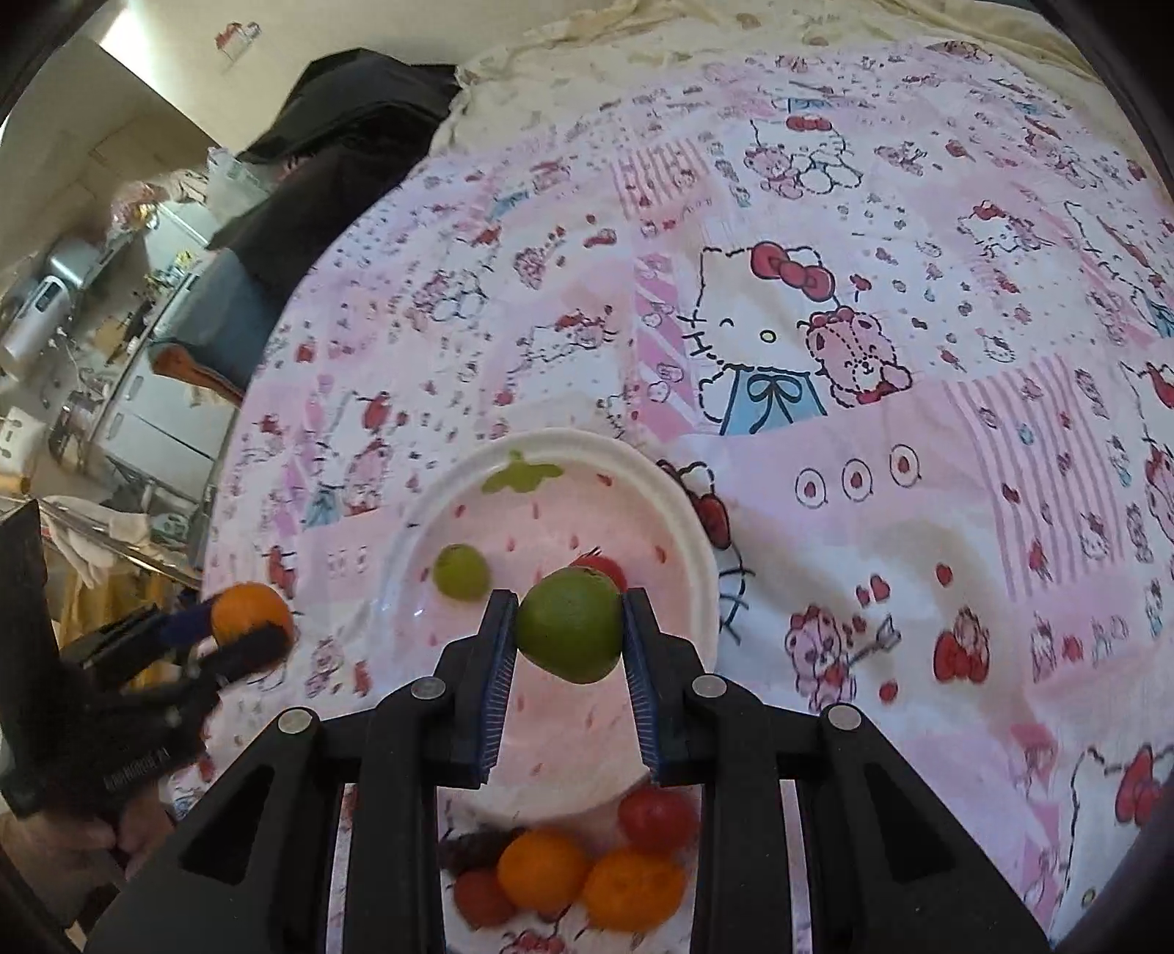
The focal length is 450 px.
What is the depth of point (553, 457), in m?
0.24
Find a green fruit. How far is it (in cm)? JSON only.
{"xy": [569, 627], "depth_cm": 10.7}
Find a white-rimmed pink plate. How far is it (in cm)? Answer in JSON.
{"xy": [569, 743], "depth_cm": 19.2}
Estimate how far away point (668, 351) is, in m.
0.23
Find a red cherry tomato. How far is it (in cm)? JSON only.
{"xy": [658, 820], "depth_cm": 13.9}
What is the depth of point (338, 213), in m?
0.63
